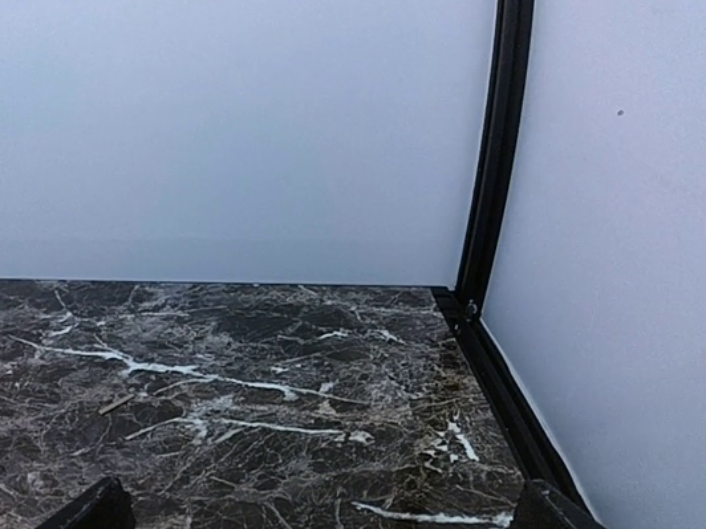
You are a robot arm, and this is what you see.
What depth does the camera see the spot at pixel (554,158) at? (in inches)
It's roughly 15.0in from the lens.
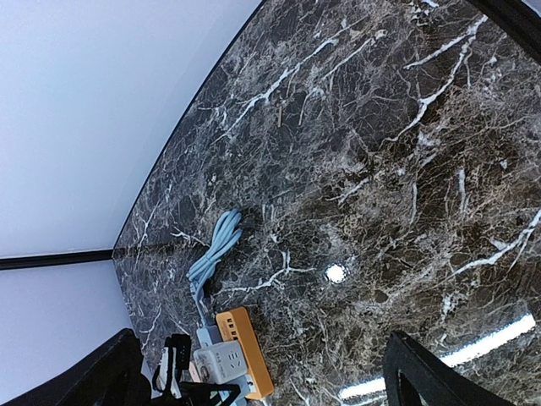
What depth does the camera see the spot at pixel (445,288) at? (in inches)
It's roughly 9.7in from the lens.
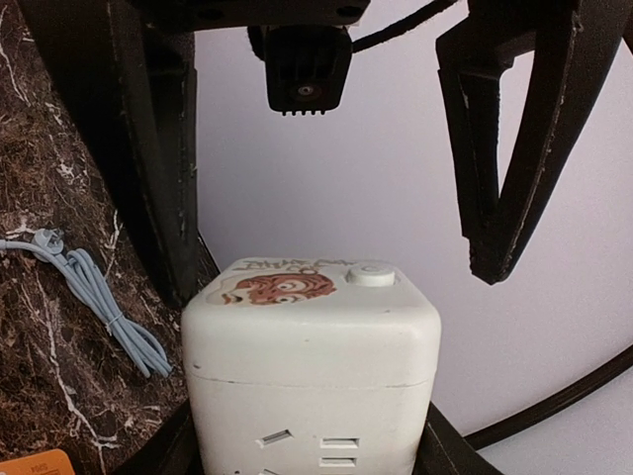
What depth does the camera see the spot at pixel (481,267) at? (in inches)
It's roughly 3.2in from the lens.
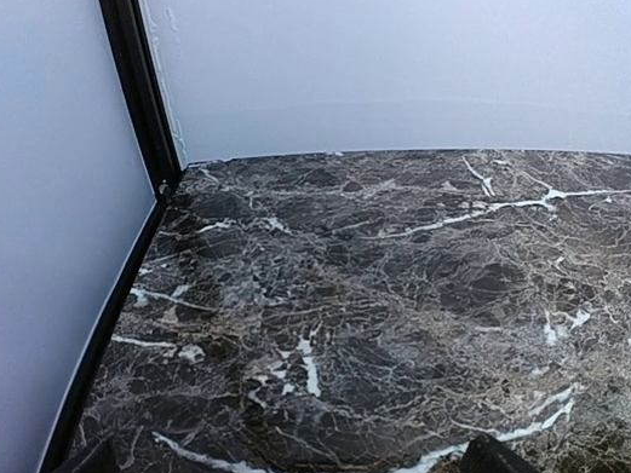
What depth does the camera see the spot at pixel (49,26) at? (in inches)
It's roughly 9.7in from the lens.
